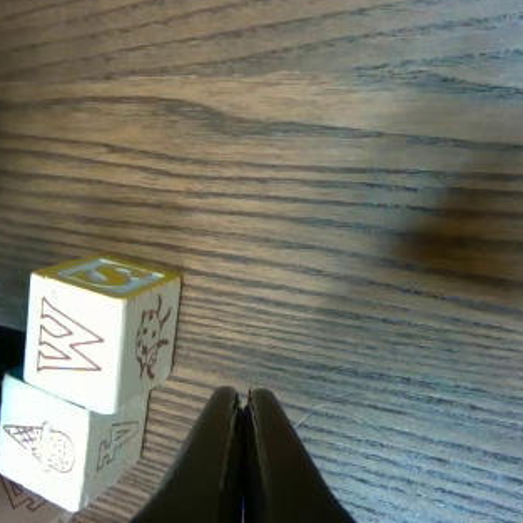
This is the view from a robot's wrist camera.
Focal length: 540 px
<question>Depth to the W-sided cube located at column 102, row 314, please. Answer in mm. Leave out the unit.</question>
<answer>130</answer>
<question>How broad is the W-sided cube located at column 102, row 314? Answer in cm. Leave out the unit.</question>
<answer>3.8</answer>
